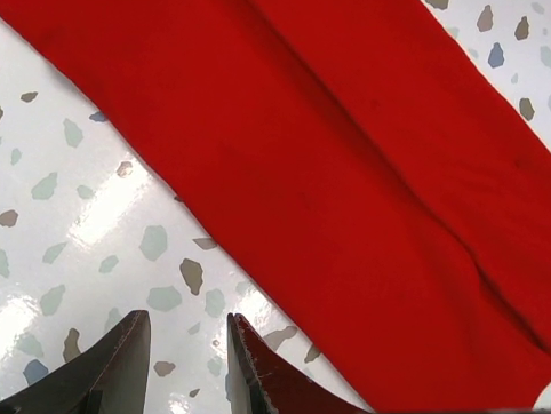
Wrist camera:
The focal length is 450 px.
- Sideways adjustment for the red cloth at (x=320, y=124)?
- 0.075 m right
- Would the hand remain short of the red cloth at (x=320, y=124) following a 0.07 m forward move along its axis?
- yes
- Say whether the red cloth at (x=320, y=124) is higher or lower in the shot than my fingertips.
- higher
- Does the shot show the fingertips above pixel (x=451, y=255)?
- no
